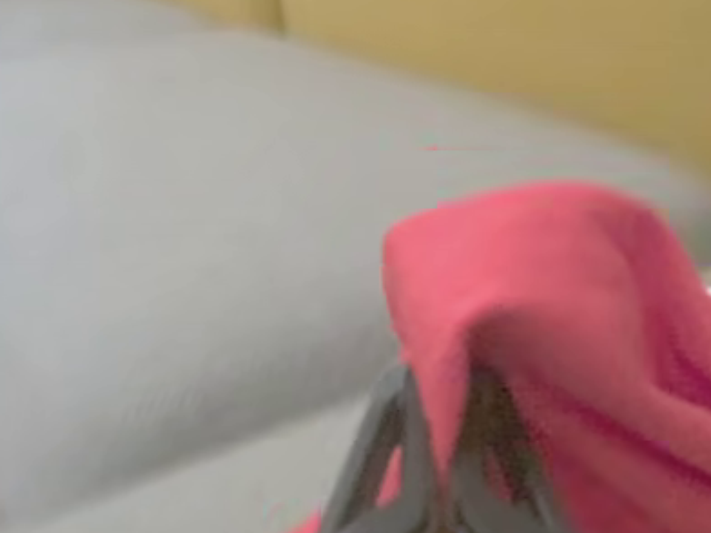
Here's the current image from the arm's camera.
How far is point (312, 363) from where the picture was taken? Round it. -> 54 cm
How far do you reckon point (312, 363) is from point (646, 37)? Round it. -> 47 cm
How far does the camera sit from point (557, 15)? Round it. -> 90 cm
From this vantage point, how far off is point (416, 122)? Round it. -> 87 cm
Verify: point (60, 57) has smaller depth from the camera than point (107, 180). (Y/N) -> N
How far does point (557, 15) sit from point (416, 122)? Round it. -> 19 cm
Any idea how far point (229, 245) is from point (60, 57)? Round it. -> 81 cm
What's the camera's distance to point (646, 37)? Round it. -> 79 cm
